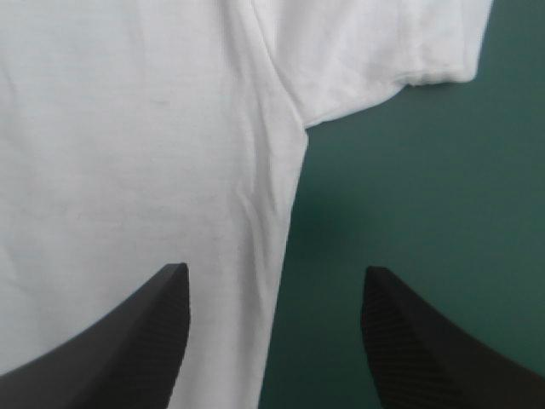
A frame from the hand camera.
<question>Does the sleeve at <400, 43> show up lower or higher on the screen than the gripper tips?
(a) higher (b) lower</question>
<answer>(a)</answer>
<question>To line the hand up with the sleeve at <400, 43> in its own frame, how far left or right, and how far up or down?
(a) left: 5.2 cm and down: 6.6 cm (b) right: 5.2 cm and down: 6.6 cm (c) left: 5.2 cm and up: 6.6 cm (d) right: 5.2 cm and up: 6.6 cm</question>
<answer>(d)</answer>
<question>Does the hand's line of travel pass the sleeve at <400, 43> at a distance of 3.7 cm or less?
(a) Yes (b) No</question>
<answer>(b)</answer>
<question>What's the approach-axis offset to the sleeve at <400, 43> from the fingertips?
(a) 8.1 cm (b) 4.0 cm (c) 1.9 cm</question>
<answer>(a)</answer>
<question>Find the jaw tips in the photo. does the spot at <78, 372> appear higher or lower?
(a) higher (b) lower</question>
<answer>(b)</answer>
